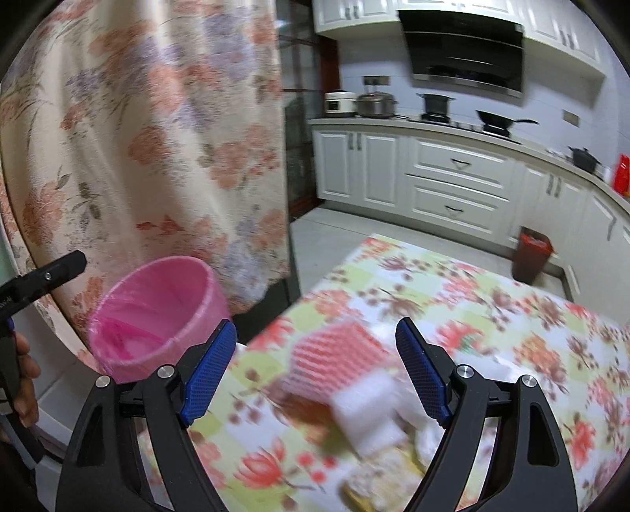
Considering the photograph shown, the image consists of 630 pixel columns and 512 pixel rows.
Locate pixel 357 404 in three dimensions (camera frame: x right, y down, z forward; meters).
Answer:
(0.033, 0.118, 0.172)

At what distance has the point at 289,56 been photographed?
149.4 centimetres

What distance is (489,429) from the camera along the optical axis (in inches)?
6.86

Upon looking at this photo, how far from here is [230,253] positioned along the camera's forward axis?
52.8 centimetres

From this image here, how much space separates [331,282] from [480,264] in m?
1.408

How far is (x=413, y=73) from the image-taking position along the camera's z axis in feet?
4.603

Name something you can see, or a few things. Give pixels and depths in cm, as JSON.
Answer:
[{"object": "white scrap", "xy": [368, 409], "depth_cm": 17.3}]

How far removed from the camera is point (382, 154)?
154.5 centimetres

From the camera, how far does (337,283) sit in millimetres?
416

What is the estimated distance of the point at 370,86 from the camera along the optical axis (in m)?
1.741

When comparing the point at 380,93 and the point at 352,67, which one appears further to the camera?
the point at 352,67

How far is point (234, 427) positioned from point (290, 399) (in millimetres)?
78

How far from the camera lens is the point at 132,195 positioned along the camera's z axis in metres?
0.336

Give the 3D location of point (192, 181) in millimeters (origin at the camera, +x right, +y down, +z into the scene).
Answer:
(-234, -148, 398)

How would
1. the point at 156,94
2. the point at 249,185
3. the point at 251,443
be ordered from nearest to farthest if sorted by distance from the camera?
the point at 251,443, the point at 156,94, the point at 249,185

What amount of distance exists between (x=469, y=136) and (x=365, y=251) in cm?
126.0

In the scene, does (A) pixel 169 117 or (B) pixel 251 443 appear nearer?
(B) pixel 251 443

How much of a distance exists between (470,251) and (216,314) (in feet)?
5.541
